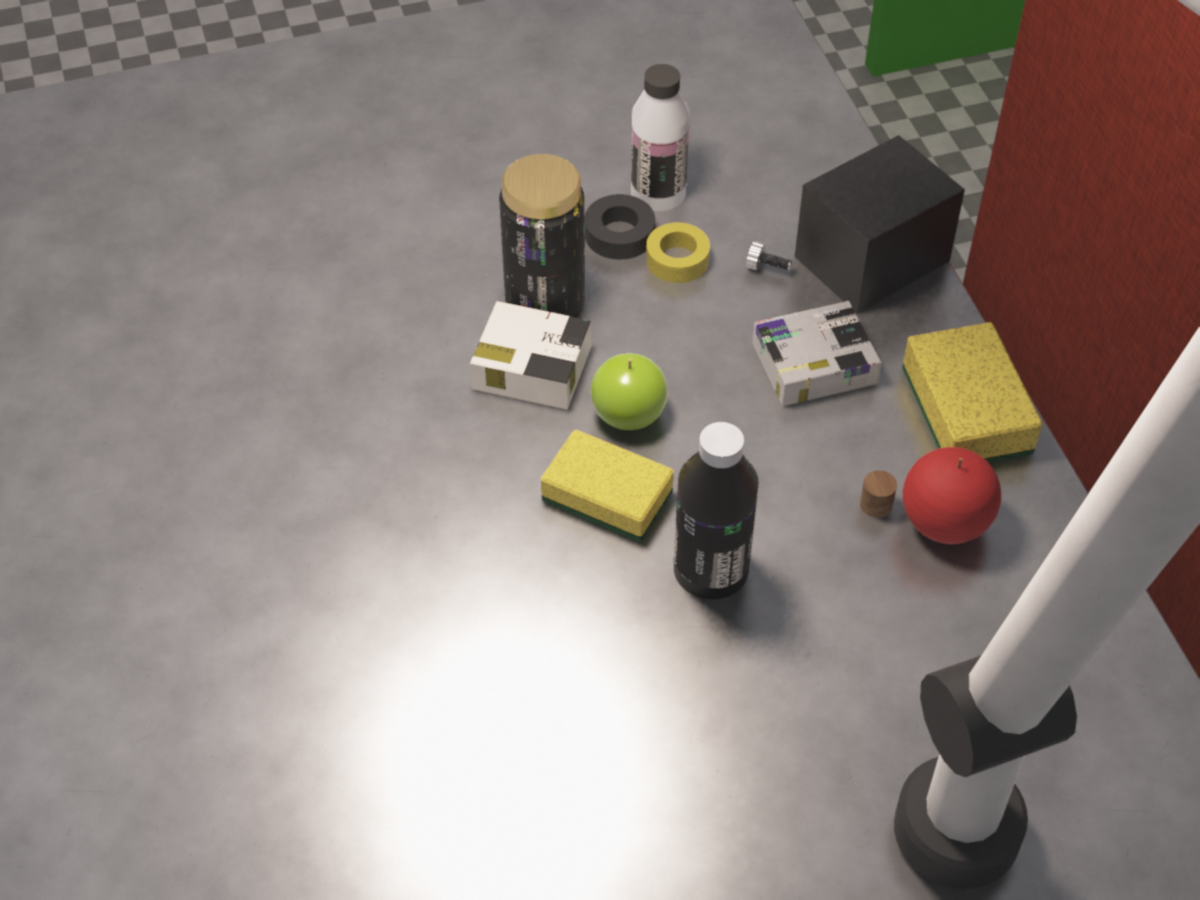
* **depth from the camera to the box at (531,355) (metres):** 1.47
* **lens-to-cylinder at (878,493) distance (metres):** 1.39
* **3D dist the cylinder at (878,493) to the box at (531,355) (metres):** 0.30
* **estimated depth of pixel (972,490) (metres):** 1.35
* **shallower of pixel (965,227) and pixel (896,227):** pixel (896,227)
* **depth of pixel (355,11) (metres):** 3.29
